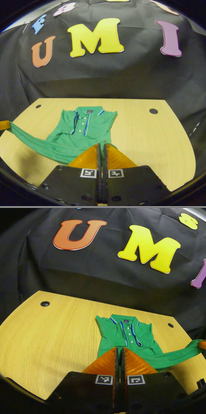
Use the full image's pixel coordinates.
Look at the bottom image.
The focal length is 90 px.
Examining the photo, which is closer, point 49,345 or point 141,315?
point 49,345

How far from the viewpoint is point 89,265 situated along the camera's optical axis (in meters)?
0.442

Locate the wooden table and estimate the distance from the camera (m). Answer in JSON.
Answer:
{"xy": [52, 342], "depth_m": 0.275}

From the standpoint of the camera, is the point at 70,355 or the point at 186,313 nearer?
the point at 70,355

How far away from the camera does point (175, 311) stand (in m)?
0.590

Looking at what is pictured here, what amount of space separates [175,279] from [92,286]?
1.808ft

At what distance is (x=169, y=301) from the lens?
544mm

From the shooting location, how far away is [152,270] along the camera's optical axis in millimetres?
430

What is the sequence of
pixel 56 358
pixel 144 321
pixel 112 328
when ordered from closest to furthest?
1. pixel 56 358
2. pixel 112 328
3. pixel 144 321

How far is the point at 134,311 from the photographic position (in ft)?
1.833

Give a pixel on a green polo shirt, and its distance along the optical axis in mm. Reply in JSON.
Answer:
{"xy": [128, 335], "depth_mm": 360}

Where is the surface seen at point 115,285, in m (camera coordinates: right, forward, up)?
(0.070, 0.507, 0.166)

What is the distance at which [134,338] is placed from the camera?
35.3 cm

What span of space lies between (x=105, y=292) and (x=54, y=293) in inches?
13.16

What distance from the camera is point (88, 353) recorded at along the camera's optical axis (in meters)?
0.273

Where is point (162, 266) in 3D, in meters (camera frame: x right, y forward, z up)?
(0.336, 0.404, 0.309)

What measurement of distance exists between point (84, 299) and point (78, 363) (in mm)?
421

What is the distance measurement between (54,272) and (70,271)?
112 millimetres

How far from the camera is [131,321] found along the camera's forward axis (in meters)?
0.445
